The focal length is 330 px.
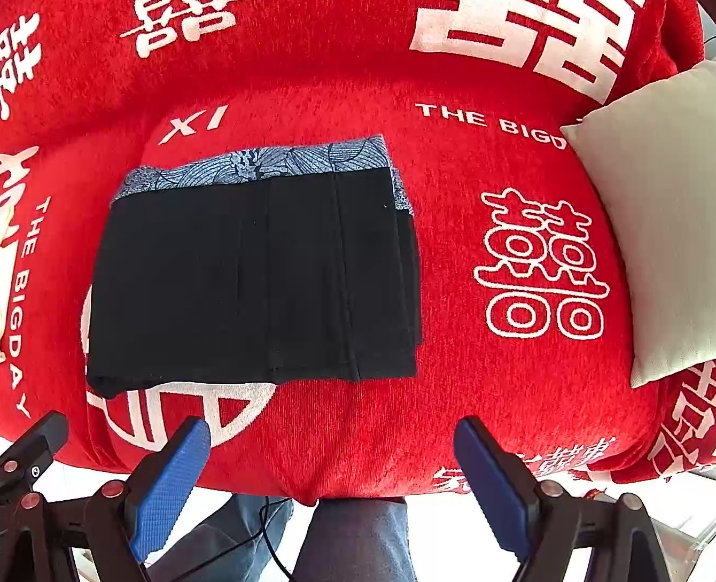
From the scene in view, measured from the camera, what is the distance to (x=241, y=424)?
0.885ft

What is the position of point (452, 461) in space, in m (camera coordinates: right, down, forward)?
(0.099, 0.168, 0.289)

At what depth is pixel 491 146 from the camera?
36.5cm

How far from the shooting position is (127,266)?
9.02 inches

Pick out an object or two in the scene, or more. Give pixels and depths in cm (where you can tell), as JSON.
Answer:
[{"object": "patterned cloth", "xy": [254, 164], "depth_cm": 26.2}, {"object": "white pillow", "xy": [681, 217]}]

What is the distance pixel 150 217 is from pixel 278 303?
0.469 ft

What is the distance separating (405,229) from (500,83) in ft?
1.070

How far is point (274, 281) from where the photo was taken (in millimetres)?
235

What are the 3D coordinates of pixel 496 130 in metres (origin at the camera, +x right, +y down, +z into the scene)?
(0.188, -0.221, 0.378)

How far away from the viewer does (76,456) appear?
0.273 m

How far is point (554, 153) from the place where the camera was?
37.7 cm

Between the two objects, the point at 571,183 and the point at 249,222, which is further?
the point at 571,183

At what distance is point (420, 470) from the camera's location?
0.942 ft

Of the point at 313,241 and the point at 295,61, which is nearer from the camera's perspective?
the point at 313,241

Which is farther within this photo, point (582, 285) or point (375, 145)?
point (582, 285)

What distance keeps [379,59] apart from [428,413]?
0.425 m

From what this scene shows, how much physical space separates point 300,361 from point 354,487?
16.9 centimetres

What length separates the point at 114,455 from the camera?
0.945 feet
